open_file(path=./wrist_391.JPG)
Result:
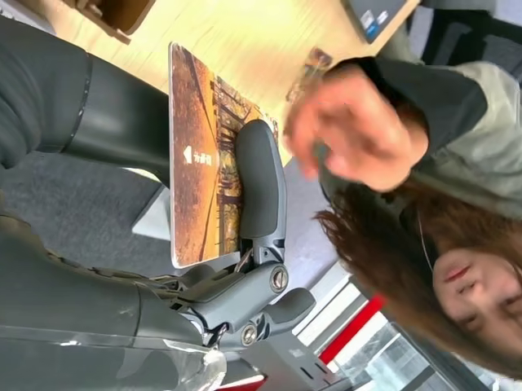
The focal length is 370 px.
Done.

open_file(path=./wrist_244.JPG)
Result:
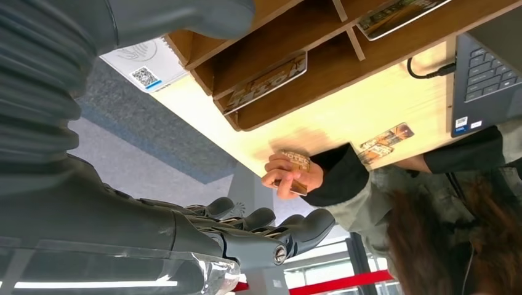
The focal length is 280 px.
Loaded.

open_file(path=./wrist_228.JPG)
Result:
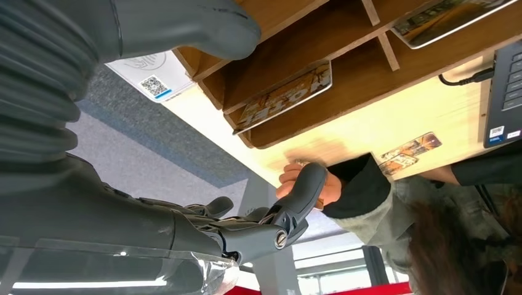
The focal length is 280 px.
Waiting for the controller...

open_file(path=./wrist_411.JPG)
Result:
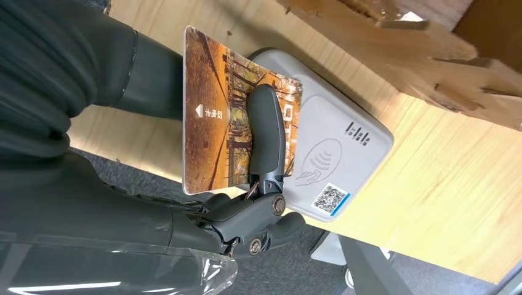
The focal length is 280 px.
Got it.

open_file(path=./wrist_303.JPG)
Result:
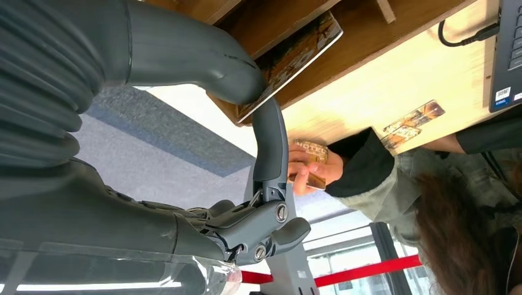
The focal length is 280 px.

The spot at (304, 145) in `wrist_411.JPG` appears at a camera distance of 20 cm.
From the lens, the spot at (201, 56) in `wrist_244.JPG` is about 20 cm away.
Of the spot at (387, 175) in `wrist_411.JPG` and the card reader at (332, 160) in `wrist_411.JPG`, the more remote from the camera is the spot at (387, 175) in `wrist_411.JPG`.
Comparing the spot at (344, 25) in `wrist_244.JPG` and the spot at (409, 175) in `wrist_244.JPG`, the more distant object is the spot at (409, 175) in `wrist_244.JPG`.
